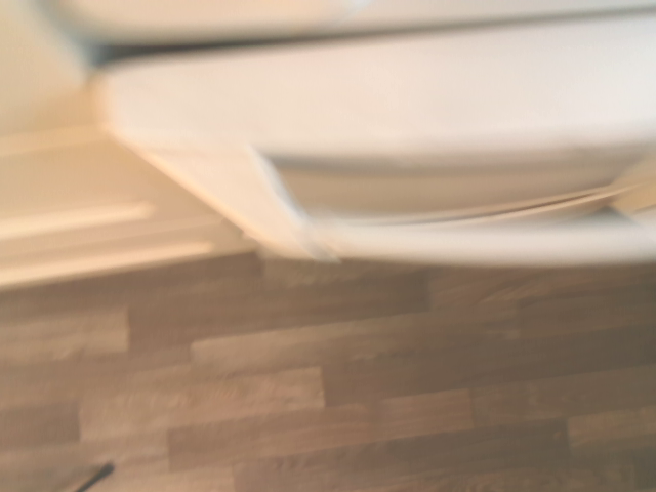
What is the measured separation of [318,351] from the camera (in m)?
1.066

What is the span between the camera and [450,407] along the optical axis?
3.490ft

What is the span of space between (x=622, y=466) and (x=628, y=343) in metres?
0.209

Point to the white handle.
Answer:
[451,242]

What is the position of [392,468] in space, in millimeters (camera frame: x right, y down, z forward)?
(105, 385, 1051)

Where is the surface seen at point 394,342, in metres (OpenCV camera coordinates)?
(0.112, 0.177, 1.071)

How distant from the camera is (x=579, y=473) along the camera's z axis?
106.3 cm

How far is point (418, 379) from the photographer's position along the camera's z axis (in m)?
1.067

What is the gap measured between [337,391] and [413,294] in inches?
8.28

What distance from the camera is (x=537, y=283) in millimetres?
1091

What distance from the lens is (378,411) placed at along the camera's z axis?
3.474 feet

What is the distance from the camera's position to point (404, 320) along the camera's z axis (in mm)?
1075

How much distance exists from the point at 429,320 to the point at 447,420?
17.1 centimetres

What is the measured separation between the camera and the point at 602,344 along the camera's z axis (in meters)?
1.087

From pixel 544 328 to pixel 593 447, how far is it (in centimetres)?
21.5
